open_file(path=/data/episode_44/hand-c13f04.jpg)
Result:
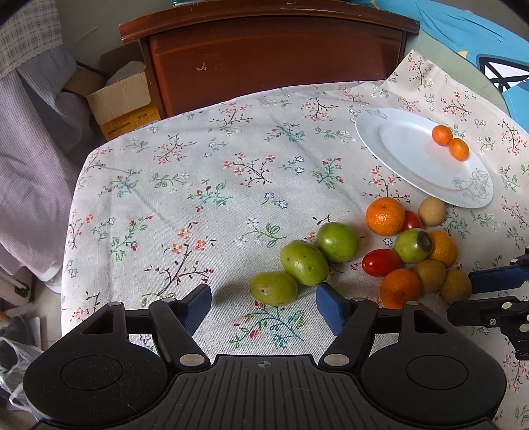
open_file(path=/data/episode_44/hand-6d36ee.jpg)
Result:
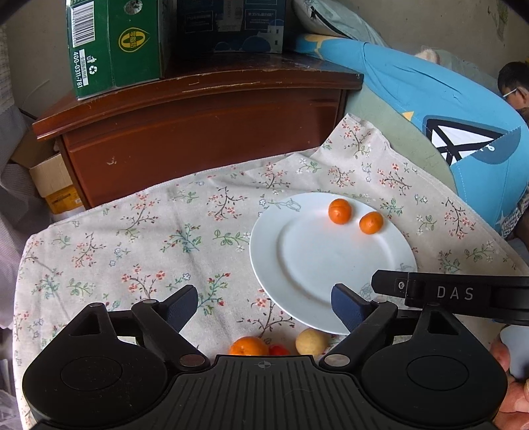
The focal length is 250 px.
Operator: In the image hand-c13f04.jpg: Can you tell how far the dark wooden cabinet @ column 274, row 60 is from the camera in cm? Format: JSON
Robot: {"estimate_cm": 30.6}
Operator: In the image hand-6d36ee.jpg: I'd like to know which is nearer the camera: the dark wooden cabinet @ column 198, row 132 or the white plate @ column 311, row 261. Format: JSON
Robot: {"estimate": "white plate"}
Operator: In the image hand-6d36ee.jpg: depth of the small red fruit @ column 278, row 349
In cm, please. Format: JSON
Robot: {"estimate_cm": 19.2}
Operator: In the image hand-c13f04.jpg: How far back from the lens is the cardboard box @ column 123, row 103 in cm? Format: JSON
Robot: {"estimate_cm": 36.7}
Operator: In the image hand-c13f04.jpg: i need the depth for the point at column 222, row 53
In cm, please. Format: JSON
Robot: {"estimate_cm": 27.3}
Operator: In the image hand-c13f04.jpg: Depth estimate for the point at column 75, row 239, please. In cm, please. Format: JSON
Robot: {"estimate_cm": 19.6}
